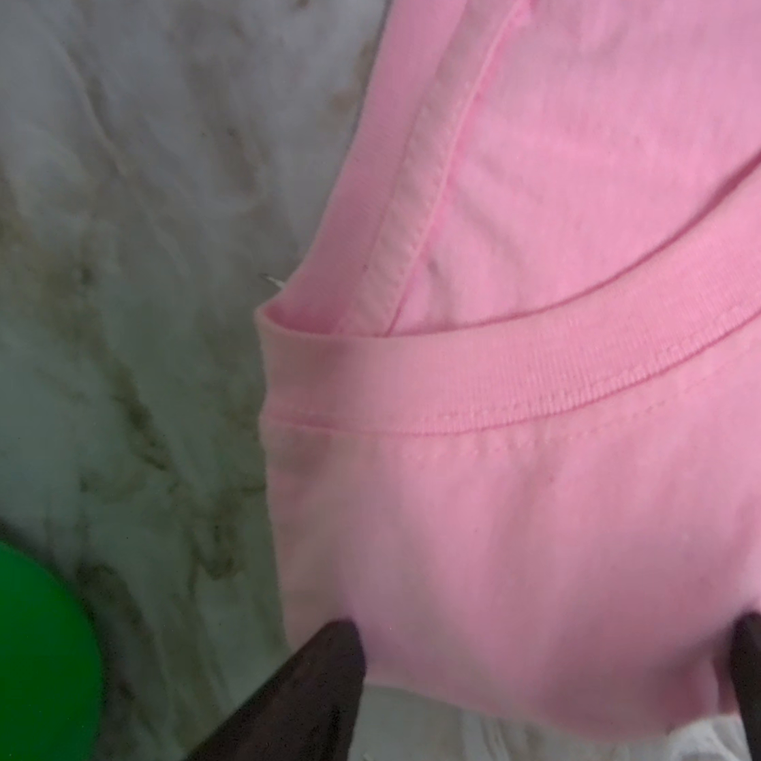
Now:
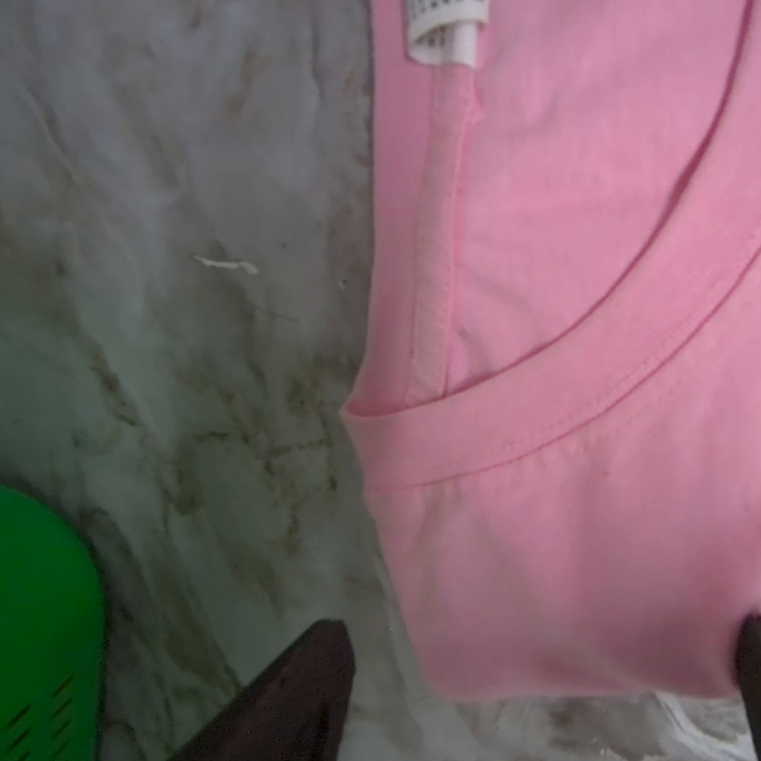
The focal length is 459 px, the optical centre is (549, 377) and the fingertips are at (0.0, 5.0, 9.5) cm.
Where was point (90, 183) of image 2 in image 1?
[140, 177]
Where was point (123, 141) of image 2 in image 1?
[190, 131]
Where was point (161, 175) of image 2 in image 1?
[236, 177]
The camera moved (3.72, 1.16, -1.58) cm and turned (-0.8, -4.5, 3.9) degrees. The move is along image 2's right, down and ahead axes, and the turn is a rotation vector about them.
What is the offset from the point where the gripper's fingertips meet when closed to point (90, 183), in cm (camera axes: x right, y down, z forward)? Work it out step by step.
Match in image 1: (140, 177)
Lens distortion: small
With the camera's turn undone = (140, 177) rotated by (0.8, 4.5, -3.9) degrees = (187, 208)
Shift in x = 187 - 90 = 97 px
Pixels from centre = 187 - 549 = -362 px
Depth = (focal length · move right - pixels from centre · move ahead) / shift = (459 · 3.72 - (-362) · (-1.58)) / 97 = (1707.48 - 571.96) / 97 = 1135.52 / 97 = 11.7 cm
Right of the camera ≈ -11.7 cm
Down from the camera ≈ -4.7 cm
From the fingertips = (right, down, depth) - fingertips = (-11.7, -4.7, 11.7) - (0.0, 5.0, 9.5) = (-11.7, -9.7, 2.2) cm
Would the fingertips close on that exact spot? no
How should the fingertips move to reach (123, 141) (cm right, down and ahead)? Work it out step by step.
Match in image 1: (190, 131)
Lens distortion: small
With the camera's turn undone = (190, 131) rotated by (0.8, 4.5, -3.9) degrees = (228, 160)
Shift in x = 228 - 123 = 105 px
Pixels from centre = 228 - 549 = -321 px
Depth = (focal length · move right - pixels from centre · move ahead) / shift = (459 · 3.72 - (-321) · (-1.58)) / 105 = (1707.48 - 507.18) / 105 = 1200.3 / 105 = 11.4 cm
Right of the camera ≈ -10.6 cm
Down from the camera ≈ -5.5 cm
From the fingertips = (right, down, depth) - fingertips = (-10.6, -5.5, 11.4) - (0.0, 5.0, 9.5) = (-10.6, -10.5, 1.9) cm
Would the fingertips close on that exact spot? no
